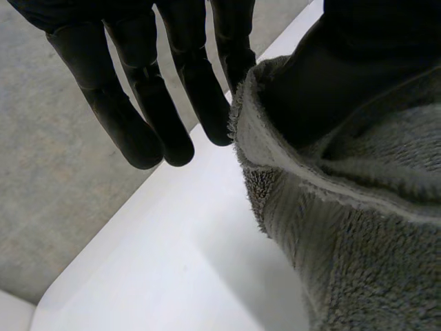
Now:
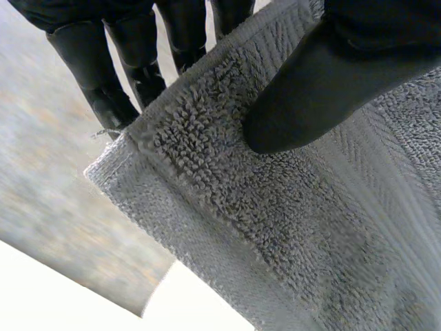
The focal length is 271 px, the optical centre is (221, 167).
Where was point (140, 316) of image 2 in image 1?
[37, 304]
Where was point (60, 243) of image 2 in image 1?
out of view
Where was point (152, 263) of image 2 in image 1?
[56, 247]
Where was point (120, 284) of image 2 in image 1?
[13, 270]
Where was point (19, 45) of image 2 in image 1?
out of view
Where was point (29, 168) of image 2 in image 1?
out of view
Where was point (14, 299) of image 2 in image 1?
out of view
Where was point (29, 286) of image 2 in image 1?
out of view
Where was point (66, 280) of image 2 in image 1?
out of view
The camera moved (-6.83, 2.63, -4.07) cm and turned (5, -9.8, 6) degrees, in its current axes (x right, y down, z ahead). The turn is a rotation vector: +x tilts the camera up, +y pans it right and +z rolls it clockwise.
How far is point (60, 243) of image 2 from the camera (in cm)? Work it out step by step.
Same point in image 1: out of view, so can't triangulate
Depth by eye ≈ 61.6 cm
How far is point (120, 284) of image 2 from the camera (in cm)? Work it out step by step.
Same point in image 1: (13, 270)
Lens distortion: small
Without the rotation = (13, 270) rotated by (-5, 9.8, -6) degrees = (84, 303)
Shift in x = 84 - 120 = -36 px
Pixels from centre = 84 - 221 = -137 px
Depth = (focal length * move right - pixels from centre * move ahead) / shift = (271 * (-6.83) - (-137) * (-4.07)) / (-36) = (-1850.93 - 557.59) / (-36) = -2408.52 / (-36) = 66.9 cm
